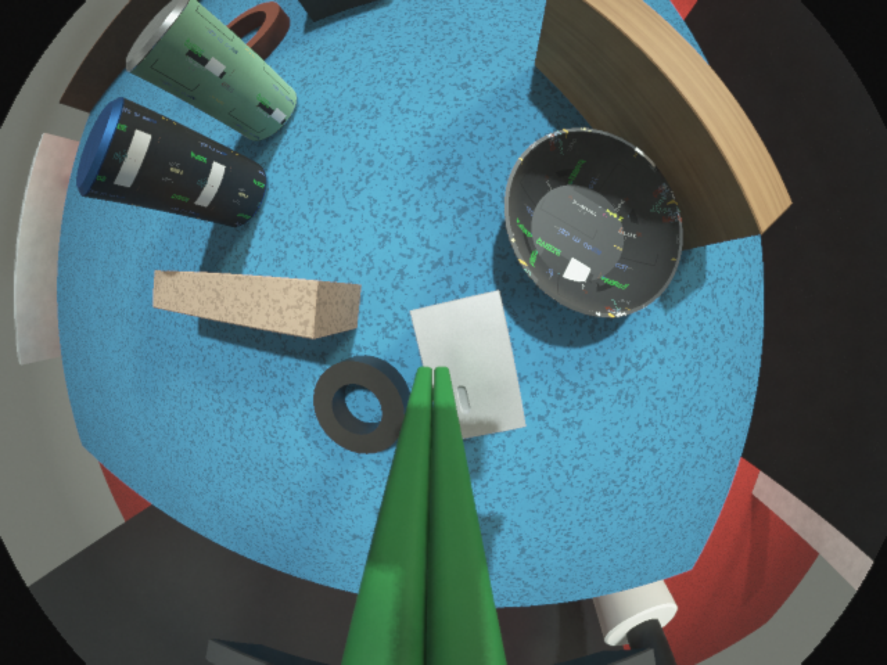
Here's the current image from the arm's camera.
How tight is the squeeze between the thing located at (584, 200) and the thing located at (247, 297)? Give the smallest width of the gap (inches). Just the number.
3.4
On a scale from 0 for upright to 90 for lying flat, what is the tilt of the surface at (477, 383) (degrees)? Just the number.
90
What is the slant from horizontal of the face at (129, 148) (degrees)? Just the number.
90
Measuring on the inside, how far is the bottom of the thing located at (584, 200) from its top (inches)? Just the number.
1.4
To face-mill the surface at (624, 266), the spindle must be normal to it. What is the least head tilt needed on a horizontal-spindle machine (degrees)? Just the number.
36
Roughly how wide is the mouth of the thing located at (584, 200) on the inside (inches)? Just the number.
3.6
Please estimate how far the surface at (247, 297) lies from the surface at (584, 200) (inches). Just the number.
7.6
